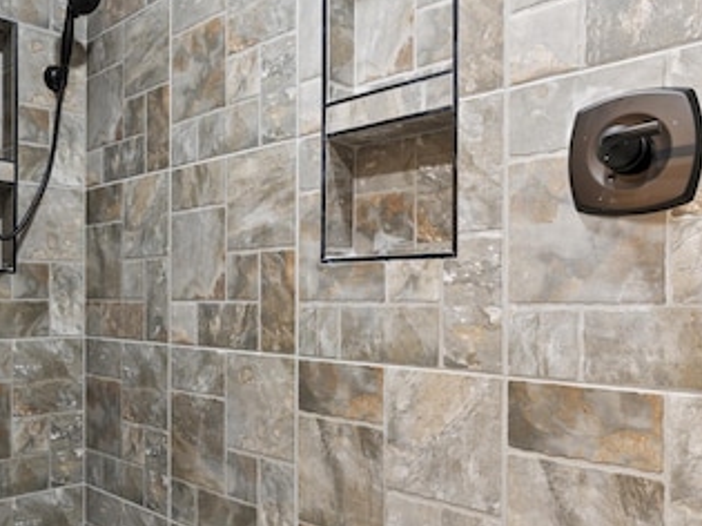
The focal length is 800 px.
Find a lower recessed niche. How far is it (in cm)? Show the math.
Pixel: (391, 190)
Edges: (335, 259), (451, 112)
Size in pixels = √((451 − 335)² + (259 − 112)²) = 187 px
Actual size ≈ 26.8 cm
Depth = focal length × actual size ÷ size in pixels = 800 × 26.8 ÷ 187 = 114.7 cm
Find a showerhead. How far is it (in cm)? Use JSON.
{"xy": [74, 10], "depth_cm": 159.1}
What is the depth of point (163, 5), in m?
1.468
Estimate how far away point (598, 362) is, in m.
0.879
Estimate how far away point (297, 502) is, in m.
1.204
